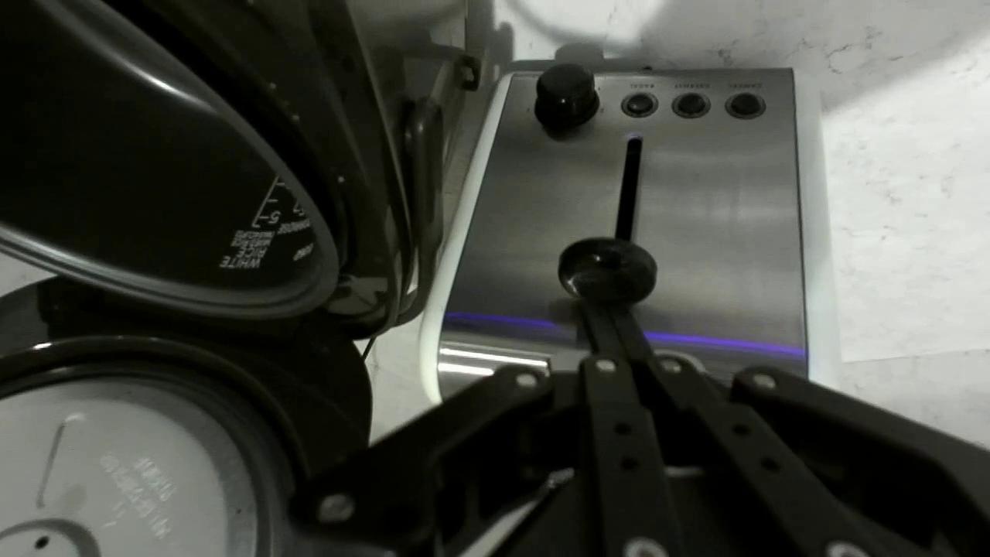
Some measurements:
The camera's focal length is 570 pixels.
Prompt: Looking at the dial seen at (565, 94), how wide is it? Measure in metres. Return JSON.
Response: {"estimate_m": 0.028}

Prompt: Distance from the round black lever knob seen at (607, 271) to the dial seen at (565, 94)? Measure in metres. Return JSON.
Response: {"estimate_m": 0.105}

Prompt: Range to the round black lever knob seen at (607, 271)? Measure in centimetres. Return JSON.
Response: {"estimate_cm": 18.6}

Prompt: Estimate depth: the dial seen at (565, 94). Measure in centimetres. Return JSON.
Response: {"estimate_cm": 25.4}

